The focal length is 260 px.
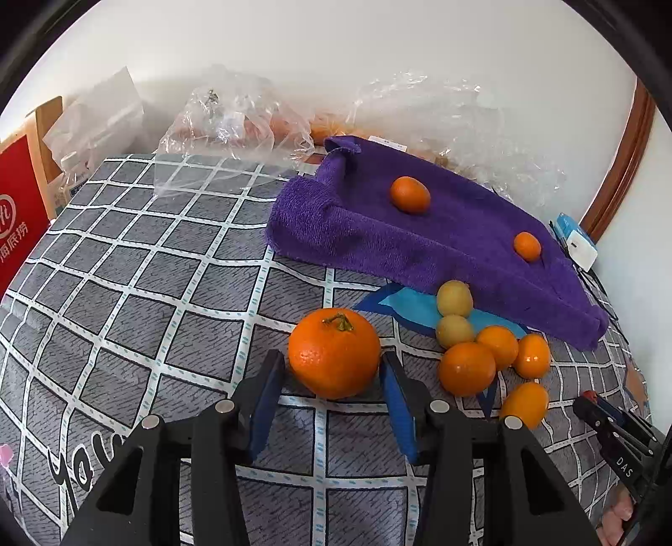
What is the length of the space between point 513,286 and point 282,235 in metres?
0.17

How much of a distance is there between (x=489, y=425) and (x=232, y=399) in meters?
0.09

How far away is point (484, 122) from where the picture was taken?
326 millimetres

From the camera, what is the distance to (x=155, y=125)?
14.27 inches

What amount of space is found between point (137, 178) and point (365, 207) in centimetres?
23.9

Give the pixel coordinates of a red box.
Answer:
(18, 219)

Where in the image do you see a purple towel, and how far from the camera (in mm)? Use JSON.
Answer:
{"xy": [378, 227], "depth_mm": 154}

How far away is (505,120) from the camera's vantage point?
32.5 cm

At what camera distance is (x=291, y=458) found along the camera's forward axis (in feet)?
0.30

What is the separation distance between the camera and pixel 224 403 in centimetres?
7.4

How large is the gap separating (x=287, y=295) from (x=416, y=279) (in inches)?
3.49

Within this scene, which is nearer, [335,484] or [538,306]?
[335,484]

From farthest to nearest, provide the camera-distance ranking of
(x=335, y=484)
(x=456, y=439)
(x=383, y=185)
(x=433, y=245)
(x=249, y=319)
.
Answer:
(x=383, y=185) > (x=433, y=245) > (x=249, y=319) > (x=335, y=484) > (x=456, y=439)

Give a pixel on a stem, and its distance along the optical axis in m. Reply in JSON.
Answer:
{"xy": [342, 323], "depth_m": 0.108}

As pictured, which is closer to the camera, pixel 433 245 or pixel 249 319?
pixel 249 319

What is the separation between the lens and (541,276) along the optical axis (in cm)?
24.8

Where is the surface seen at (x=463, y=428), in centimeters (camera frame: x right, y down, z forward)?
(4.0, 4.1, 6.3)

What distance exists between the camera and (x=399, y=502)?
8.3 centimetres

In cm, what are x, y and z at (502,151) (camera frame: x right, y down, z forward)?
(29.9, -24.6, 33.0)

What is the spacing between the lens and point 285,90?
341mm
